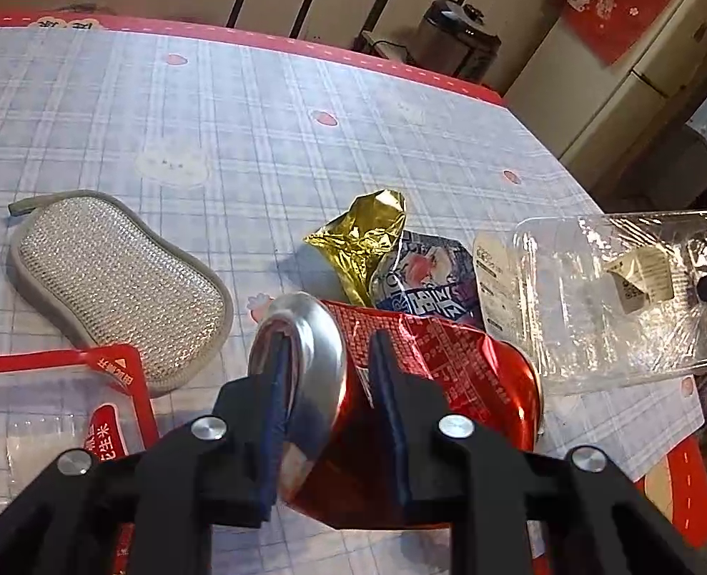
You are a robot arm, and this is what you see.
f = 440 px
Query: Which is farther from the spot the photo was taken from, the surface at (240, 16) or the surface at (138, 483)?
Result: The surface at (240, 16) is further away.
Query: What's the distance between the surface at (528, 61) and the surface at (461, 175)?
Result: Just about 186.2cm.
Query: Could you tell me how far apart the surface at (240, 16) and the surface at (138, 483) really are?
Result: 148.9cm or so.
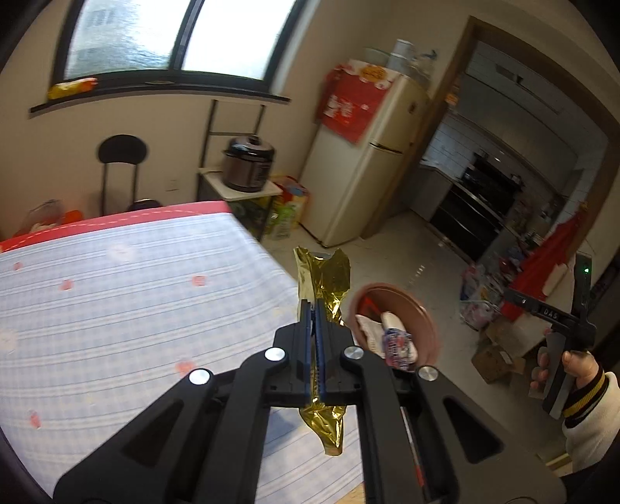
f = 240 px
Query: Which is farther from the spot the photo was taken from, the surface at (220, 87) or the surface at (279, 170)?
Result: The surface at (279, 170) is further away.
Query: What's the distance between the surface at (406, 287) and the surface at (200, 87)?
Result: Just about 203.0cm.
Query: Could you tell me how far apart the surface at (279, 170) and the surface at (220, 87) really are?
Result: 86.6cm or so.
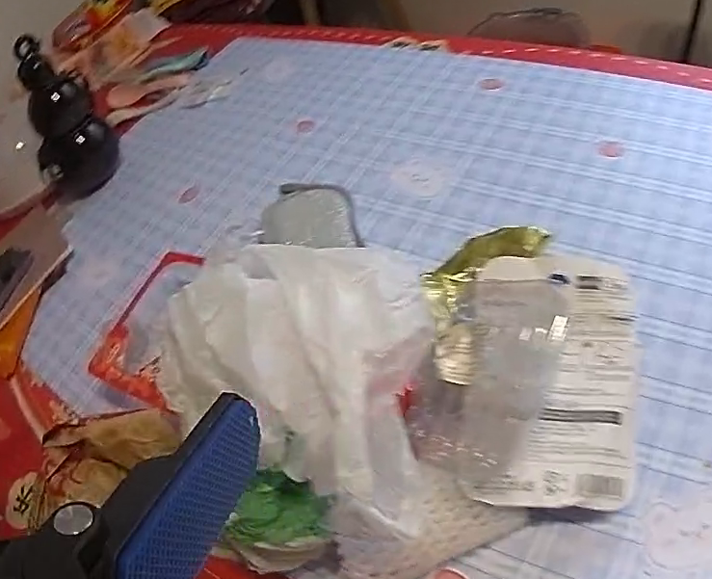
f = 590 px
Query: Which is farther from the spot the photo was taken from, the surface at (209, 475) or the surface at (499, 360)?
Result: The surface at (499, 360) is further away.
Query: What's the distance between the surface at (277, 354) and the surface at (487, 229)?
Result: Just about 30.6cm.
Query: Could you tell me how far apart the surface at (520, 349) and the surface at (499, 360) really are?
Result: 1.5cm or so.
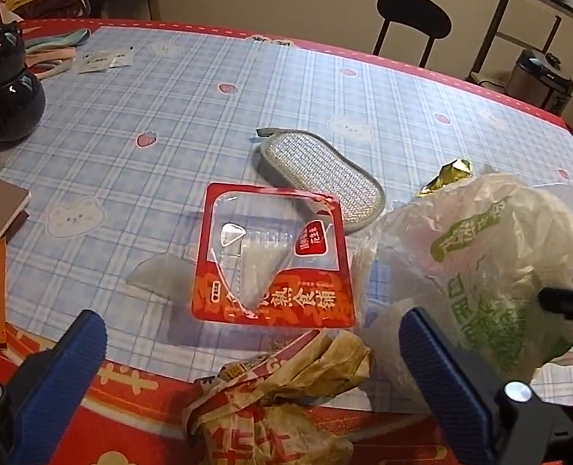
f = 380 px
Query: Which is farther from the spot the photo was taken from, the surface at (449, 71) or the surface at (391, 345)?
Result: The surface at (449, 71) is further away.
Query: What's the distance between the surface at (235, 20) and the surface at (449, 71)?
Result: Just about 97.6cm.
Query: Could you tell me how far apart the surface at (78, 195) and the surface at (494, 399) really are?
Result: 41.7cm or so.
